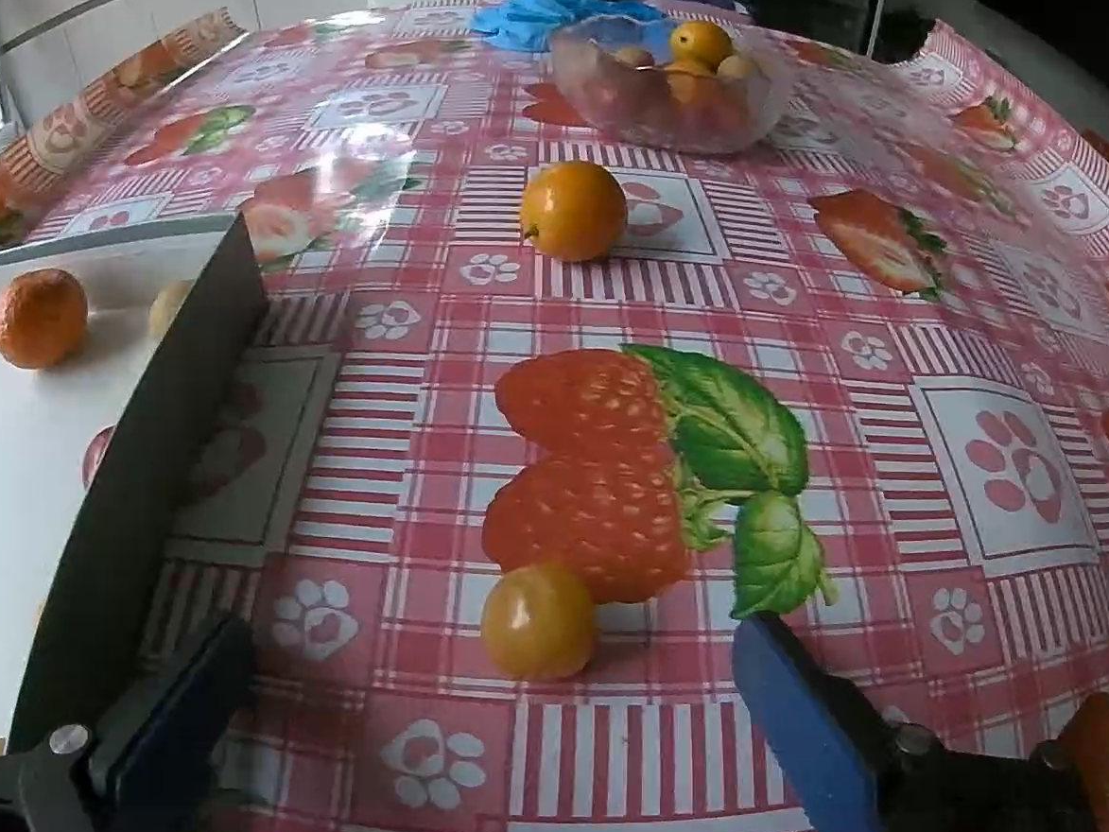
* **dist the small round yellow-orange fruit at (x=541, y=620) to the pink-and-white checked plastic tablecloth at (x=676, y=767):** 4.2 centimeters
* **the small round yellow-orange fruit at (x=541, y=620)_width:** 2.1 centimeters
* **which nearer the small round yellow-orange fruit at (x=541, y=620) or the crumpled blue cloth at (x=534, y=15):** the small round yellow-orange fruit
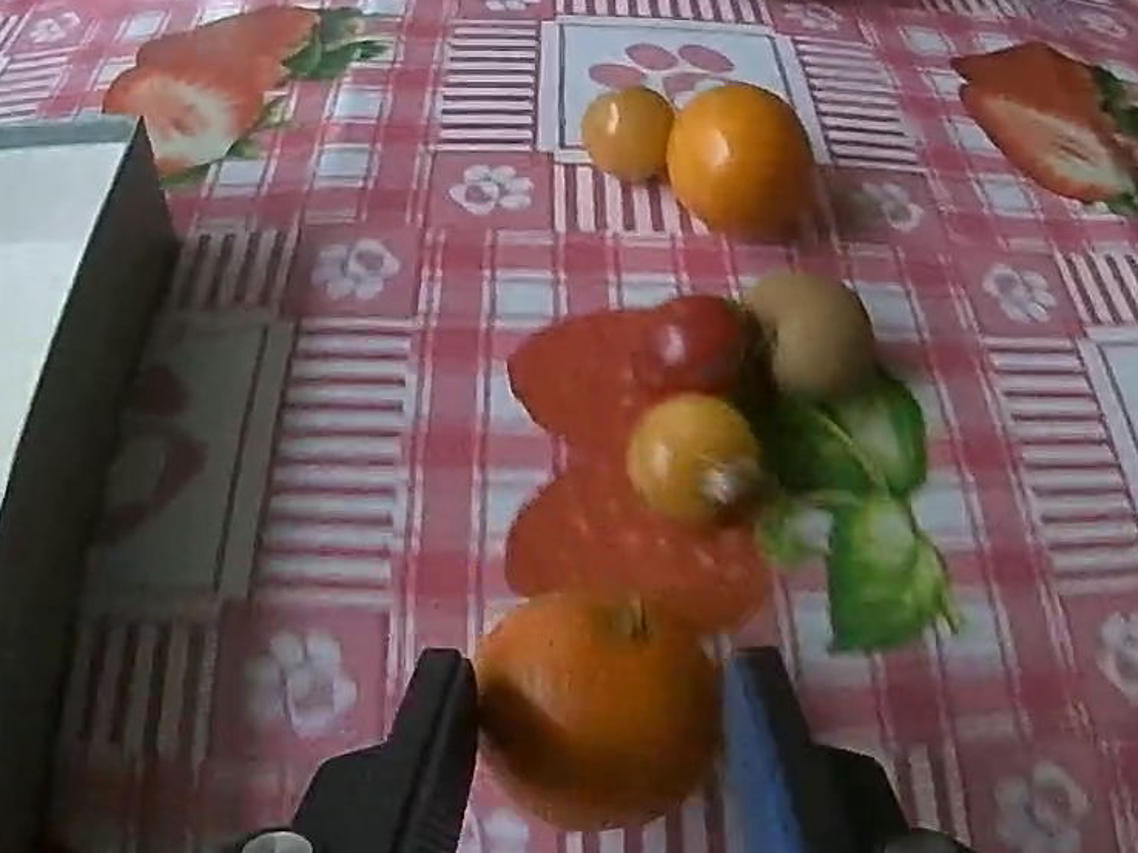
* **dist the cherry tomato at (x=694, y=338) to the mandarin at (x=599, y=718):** 7.7 centimeters
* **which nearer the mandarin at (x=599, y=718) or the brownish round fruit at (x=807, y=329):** the mandarin
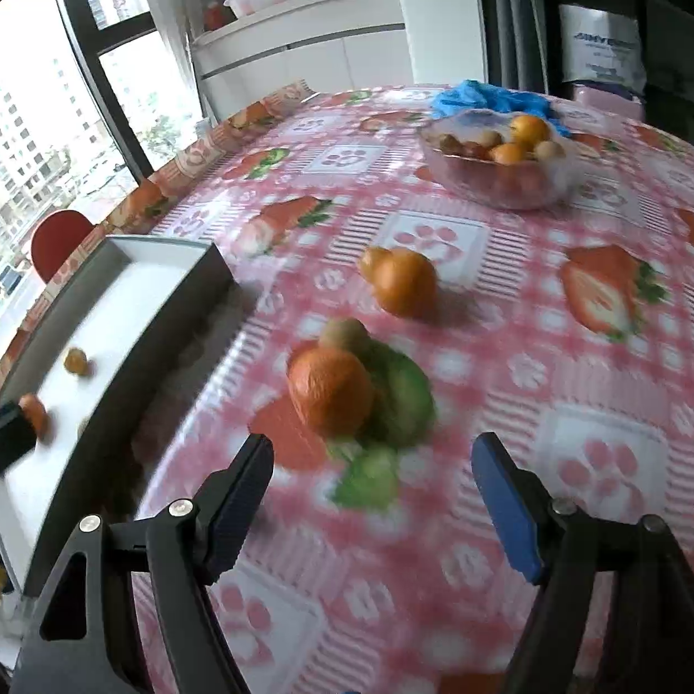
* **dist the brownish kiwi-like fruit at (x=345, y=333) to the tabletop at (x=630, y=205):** 26.3 centimeters
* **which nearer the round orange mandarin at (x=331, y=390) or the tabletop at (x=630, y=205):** the round orange mandarin
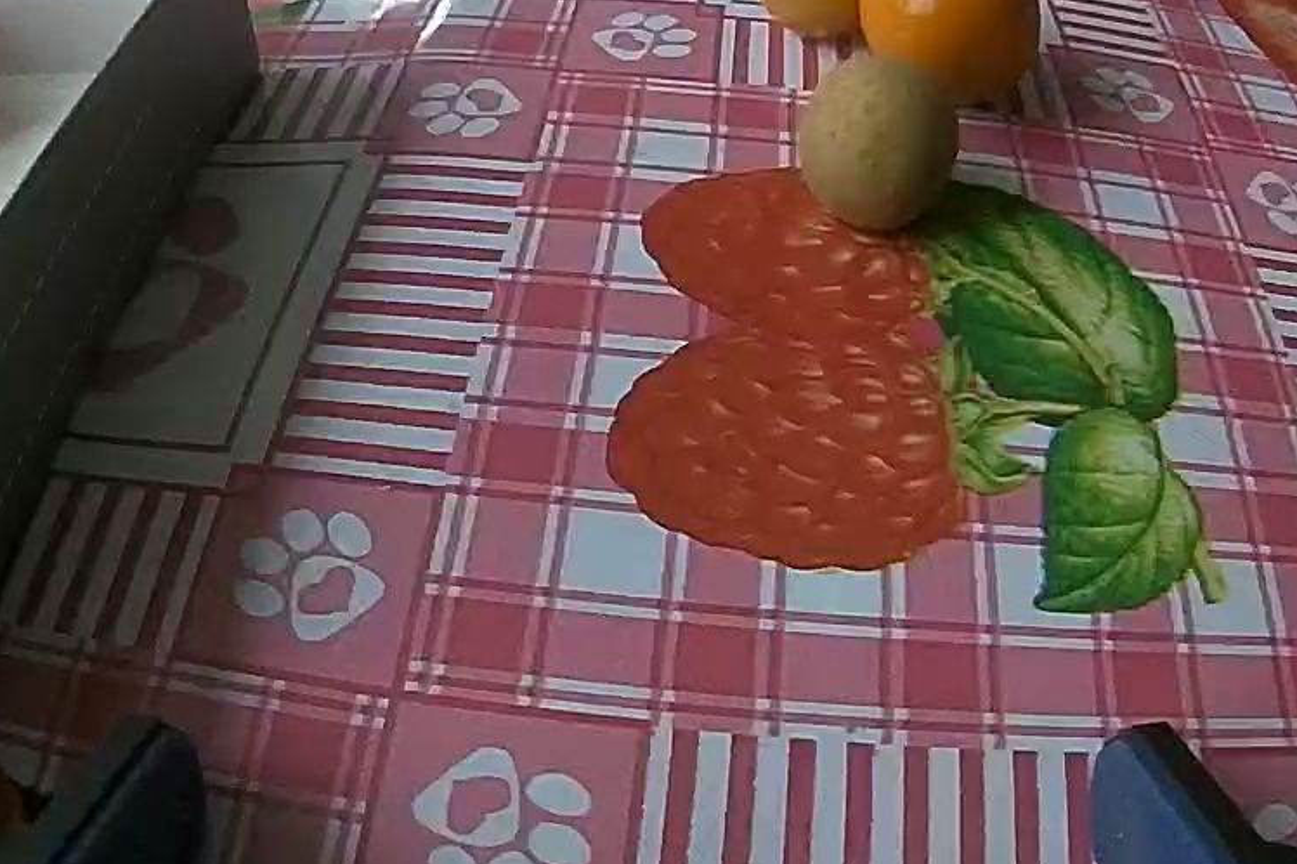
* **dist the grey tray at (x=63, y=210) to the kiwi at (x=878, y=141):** 11.7 centimeters
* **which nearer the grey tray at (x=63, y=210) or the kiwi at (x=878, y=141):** the grey tray
